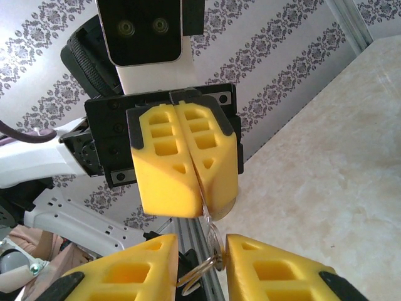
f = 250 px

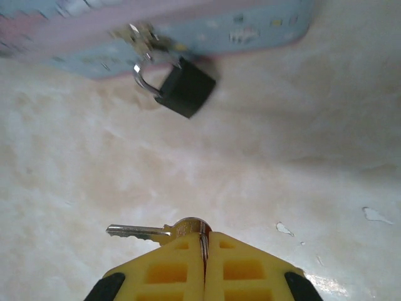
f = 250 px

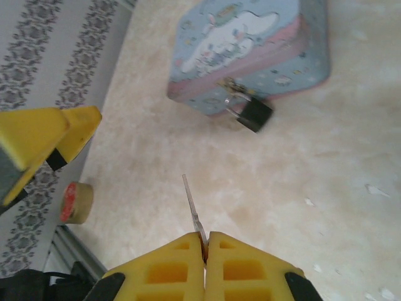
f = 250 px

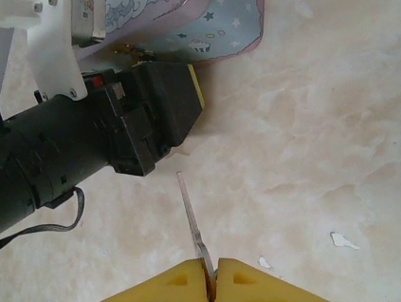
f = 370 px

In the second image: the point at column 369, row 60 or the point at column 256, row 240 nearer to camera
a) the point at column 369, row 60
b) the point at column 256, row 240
a)
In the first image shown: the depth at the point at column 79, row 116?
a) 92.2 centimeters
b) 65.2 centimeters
b)
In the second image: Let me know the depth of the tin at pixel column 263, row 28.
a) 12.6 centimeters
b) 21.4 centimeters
a)
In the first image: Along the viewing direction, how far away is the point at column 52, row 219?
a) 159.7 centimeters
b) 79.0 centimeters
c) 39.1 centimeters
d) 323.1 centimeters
c)
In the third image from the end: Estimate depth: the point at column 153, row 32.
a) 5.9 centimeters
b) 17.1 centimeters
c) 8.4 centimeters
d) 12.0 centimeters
d)
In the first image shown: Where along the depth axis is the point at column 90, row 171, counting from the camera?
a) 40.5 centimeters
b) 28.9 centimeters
b)
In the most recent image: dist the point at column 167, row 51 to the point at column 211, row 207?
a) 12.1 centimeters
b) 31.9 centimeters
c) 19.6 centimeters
a)
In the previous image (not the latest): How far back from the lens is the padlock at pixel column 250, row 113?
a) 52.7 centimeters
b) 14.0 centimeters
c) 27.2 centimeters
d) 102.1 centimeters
c)
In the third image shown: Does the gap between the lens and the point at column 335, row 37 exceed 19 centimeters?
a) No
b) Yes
b)
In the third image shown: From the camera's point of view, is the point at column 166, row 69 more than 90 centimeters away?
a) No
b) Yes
a)
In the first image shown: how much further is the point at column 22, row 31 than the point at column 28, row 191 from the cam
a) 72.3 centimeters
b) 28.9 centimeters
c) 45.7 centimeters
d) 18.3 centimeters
d)
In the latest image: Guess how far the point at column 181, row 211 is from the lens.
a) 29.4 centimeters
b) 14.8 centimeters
a)
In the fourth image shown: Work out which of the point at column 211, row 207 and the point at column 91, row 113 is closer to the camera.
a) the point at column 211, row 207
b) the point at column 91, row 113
b)
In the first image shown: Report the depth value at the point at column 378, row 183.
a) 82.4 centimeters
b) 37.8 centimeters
b)
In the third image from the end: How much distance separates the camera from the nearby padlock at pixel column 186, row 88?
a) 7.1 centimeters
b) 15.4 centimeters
b)
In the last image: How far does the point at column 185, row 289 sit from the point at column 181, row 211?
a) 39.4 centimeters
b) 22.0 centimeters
b)
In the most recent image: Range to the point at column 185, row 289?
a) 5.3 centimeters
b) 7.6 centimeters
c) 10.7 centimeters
b)
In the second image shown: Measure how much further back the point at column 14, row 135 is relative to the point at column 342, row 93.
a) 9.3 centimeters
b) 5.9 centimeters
a)
